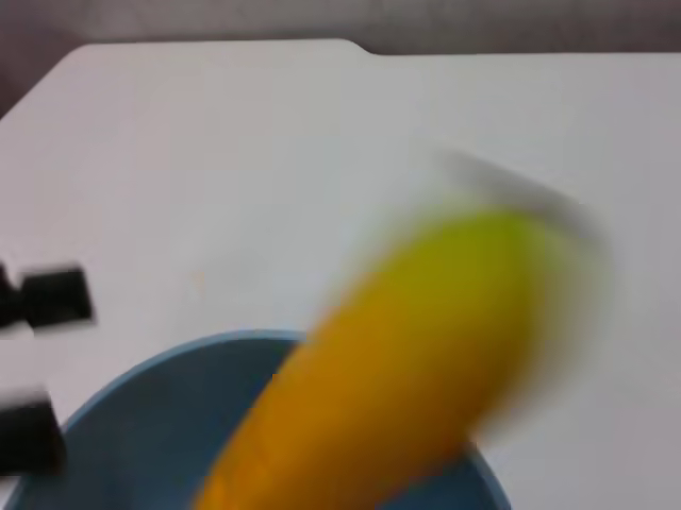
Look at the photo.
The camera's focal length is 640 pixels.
From the camera's viewpoint, is the spot at (84, 385) closer in than the spot at (314, 152)?
Yes.
From the camera's viewpoint, is the spot at (642, 125) closer in than the spot at (87, 126)?
Yes.
From the camera's viewpoint, is the spot at (562, 206) closer in than the spot at (454, 139)?
Yes.
